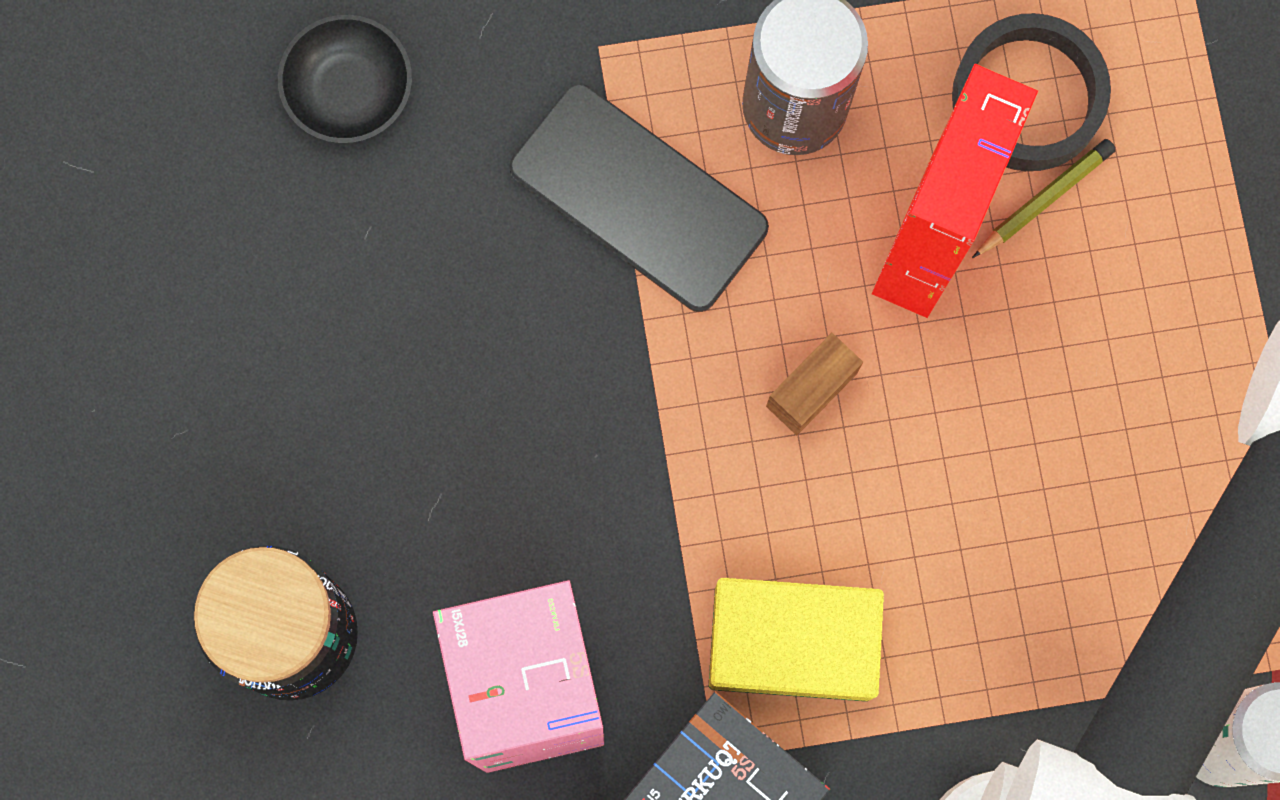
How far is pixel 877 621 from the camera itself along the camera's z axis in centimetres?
136.8

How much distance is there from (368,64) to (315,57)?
0.03m

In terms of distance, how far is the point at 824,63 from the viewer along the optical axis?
4.413 ft

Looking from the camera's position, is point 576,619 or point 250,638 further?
point 250,638

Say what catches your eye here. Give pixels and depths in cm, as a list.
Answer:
- jar [275, 623]: 127.6 cm

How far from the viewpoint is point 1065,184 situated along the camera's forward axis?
1.45 meters

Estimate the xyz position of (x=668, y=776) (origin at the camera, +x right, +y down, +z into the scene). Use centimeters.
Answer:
(1.6, 21.3, 133.4)

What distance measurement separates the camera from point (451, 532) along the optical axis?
1417 millimetres

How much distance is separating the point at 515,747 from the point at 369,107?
18.40 inches

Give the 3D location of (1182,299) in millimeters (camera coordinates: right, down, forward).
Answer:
(334, -62, 1447)

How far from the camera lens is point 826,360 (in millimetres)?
1400

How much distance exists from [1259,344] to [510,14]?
50.7 cm

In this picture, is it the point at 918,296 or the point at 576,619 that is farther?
the point at 918,296

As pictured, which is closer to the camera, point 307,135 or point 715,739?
point 715,739

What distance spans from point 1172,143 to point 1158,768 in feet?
1.60

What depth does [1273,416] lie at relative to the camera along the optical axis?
118.5 cm

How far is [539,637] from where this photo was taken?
1187 millimetres

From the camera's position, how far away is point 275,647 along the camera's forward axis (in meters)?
1.27
